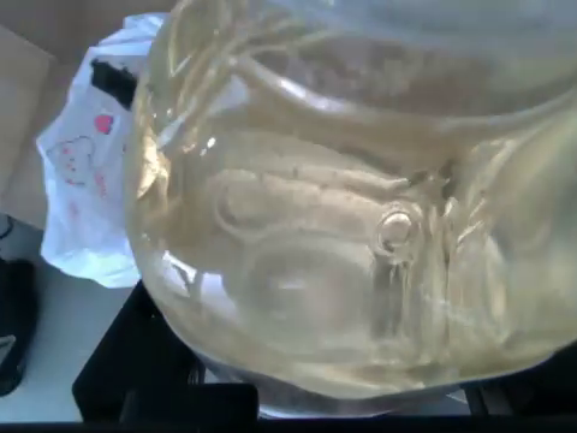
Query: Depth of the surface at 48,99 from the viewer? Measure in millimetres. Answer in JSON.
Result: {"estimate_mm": 763}
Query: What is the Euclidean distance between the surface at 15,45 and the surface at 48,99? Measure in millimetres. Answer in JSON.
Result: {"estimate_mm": 113}
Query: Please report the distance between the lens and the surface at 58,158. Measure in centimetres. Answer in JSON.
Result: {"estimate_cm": 48.6}
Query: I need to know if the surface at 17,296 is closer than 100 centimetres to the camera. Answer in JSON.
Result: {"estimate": false}
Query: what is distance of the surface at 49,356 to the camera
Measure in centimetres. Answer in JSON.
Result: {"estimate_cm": 167.2}
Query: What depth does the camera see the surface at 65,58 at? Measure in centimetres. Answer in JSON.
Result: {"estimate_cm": 76.6}
